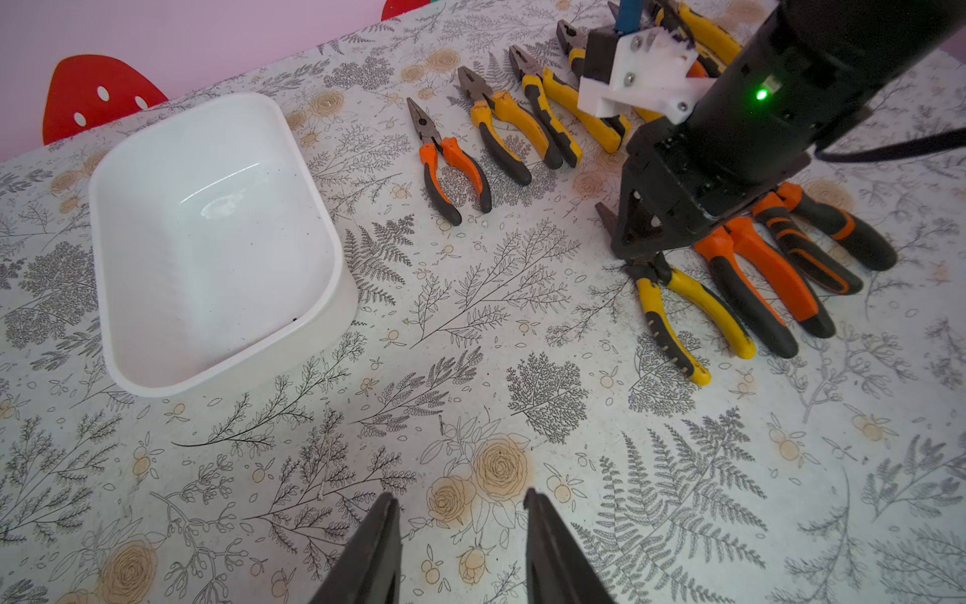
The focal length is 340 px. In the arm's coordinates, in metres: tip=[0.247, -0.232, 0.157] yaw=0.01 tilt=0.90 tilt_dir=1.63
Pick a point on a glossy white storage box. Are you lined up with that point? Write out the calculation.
Glossy white storage box: at (226, 286)
Going straight down, the gripper lands at: (485, 490)
Gap right in the image ≈ -0.220 m
Gap up in the image ≈ 0.149 m
Image right, in the arm's axes = (cos(yaw), sin(yaw)) = (cos(0.01), sin(0.01)) = (1.000, 0.010)
Image up, in the arm's axes = (-sin(yaw), cos(yaw)) = (-0.010, 1.000)
Move = gap right × image right + gap up × image up = -0.220 × (1.000, 0.010) + 0.149 × (-0.010, 1.000) = (-0.221, 0.147) m
Goal = tip + move = (0.247, -0.232) + (-0.221, 0.147) = (0.026, -0.085) m
Distance to move = √((-0.221)² + 0.147²) = 0.265 m
Lined up (within 0.02 m)? 0.265 ≥ 0.02, so no
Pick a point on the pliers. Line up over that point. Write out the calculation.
Pliers: at (434, 143)
Going straight down, the gripper lands at: (485, 490)
Gap right in the image ≈ -0.042 m
Gap up in the image ≈ 0.280 m
Image right, in the arm's axes = (cos(yaw), sin(yaw)) = (cos(0.01), sin(0.01)) = (1.000, 0.010)
Image up, in the arm's axes = (-sin(yaw), cos(yaw)) = (-0.010, 1.000)
Move = gap right × image right + gap up × image up = -0.042 × (1.000, 0.010) + 0.280 × (-0.010, 1.000) = (-0.045, 0.280) m
Goal = tip + move = (0.247, -0.232) + (-0.045, 0.280) = (0.202, 0.048) m
Distance to move = √((-0.045)² + 0.280²) = 0.284 m
Already lined up (within 0.02 m)? 0.284 ≥ 0.02, so no
